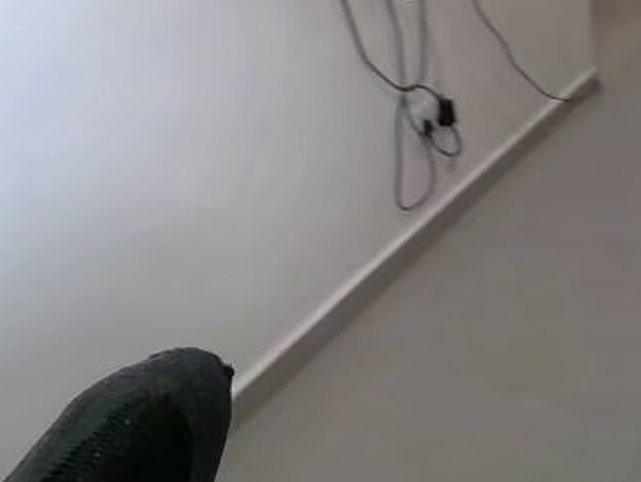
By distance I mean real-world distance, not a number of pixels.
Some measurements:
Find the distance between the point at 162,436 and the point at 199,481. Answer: 0.007 m
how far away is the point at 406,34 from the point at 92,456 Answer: 1.570 m
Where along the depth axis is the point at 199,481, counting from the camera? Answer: 0.085 m
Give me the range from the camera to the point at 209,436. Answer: 0.096 m
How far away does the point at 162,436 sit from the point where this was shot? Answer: 0.084 m
